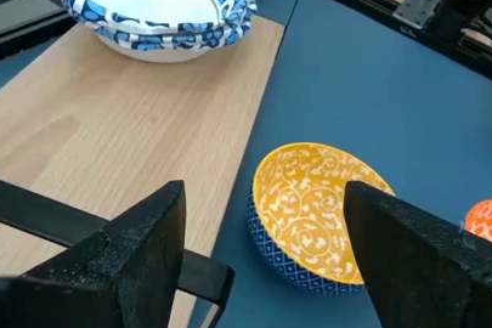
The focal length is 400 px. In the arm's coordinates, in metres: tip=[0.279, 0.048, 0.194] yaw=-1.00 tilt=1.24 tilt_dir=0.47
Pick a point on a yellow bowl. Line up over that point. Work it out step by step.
Yellow bowl: pixel (305, 170)
Going straight down, the gripper lands: below the picture
Offset right in the picture ≈ 0.096 m
Offset up in the picture ≈ 0.168 m
Picture right, in the arm's axes = (cos(yaw), sin(yaw)) = (cos(-1.00), sin(-1.00)) = (0.540, -0.841)
Picture up, in the arm's axes = (-sin(yaw), cos(yaw)) = (0.841, 0.540)
Move = offset right × picture right + offset up × picture up = 0.096 × (0.540, -0.841) + 0.168 × (0.841, 0.540) = (0.193, 0.010) m
Target = tip + move = (0.279, 0.048) + (0.193, 0.010) = (0.472, 0.058) m
Distance to move = √(0.193² + 0.010²) = 0.193 m
Lined up already (within 0.02 m)? 0.193 ≥ 0.02, so no
